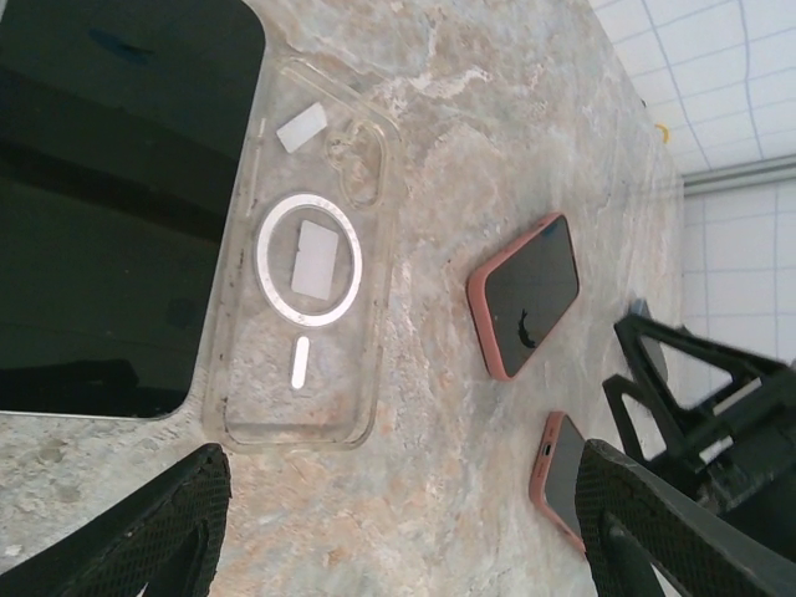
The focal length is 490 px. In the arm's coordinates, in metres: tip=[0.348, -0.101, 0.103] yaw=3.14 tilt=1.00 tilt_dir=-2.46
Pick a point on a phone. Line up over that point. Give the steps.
Phone: pixel (554, 475)
Going straight down, the gripper lands at: (173, 420)
Gap right in the image ~ 0.271 m
Gap up in the image ~ -0.073 m
Image right, in the arm's axes = (cos(yaw), sin(yaw)) = (cos(3.14), sin(3.14)) = (-1.000, 0.002)
Image up, in the arm's axes = (-sin(yaw), cos(yaw)) = (-0.002, -1.000)
Move = gap right * image right + gap up * image up = 0.271 * (-1.000, 0.002) + (-0.073) * (-0.002, -1.000) = (-0.271, 0.074) m
Target = tip + move = (0.348, -0.101) + (-0.271, 0.074) = (0.077, -0.027) m
Length of the move = sqrt((-0.271)**2 + 0.074**2) = 0.281 m
Lined up before the move (within 0.02 m)? 0.281 >= 0.02, so no
